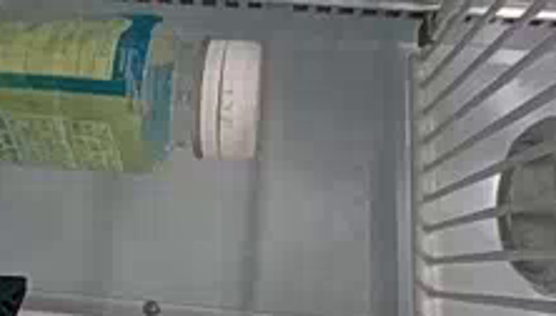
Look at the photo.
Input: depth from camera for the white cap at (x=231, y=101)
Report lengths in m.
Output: 0.164 m.
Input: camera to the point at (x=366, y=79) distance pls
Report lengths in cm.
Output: 36.0 cm.
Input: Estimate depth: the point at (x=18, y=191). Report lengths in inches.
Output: 13.1 in.
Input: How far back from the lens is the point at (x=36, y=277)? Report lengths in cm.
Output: 32.7 cm.
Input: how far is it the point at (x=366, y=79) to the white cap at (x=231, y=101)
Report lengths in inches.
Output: 8.3 in.
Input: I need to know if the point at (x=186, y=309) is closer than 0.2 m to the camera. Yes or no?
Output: No.
